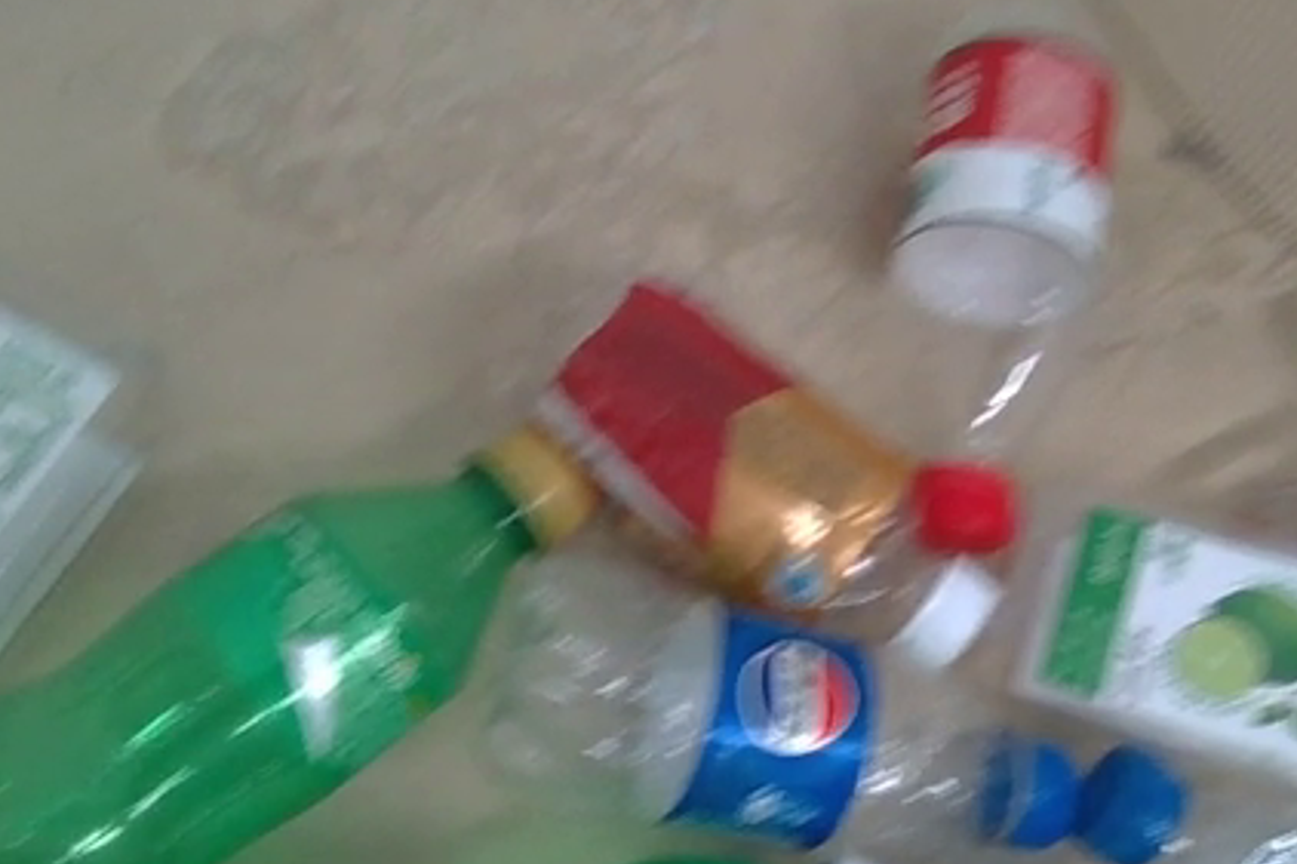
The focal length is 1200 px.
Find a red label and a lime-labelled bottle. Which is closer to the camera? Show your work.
Red label: at (1021, 90), depth ≈ 35.5 cm
Lime-labelled bottle: at (84, 794), depth ≈ 24.0 cm
Comparison: 24.0 < 35.5
Closer: lime-labelled bottle
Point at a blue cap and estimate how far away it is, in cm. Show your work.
Location: (1129, 797)
Edge pixels: (1082, 784), (1178, 833)
Span in the image = √((1178 - 1082)² + (833 - 784)²) = 108 px
Real span ≈ 2.8 cm
Depth = focal length × real span / span in the image = 1200 × 2.8 / 108 = 31.1 cm
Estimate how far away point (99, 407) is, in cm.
27.7
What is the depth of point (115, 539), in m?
0.31
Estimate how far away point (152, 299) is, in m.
0.33
